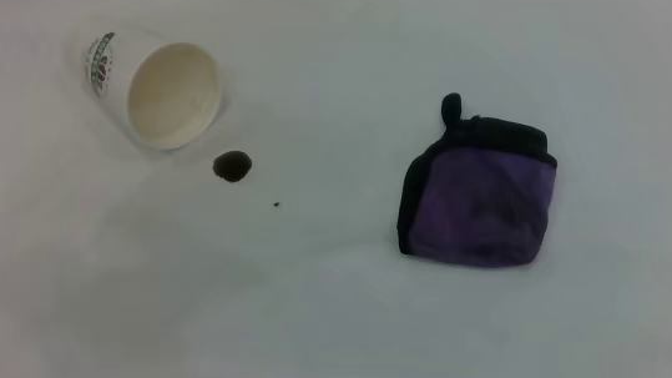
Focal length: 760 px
Hey, the place where the cup @ <156, 90> is: how would the rag @ <479, 198> have to move to get there, in the camera's left/right, up/down and forward/back? Use centimetres.
25.5 cm to the left, 9.1 cm up, 5.6 cm forward.
Is the rag narrow enough to fit between the fingers when they open to 17 cm? True or false?
True.
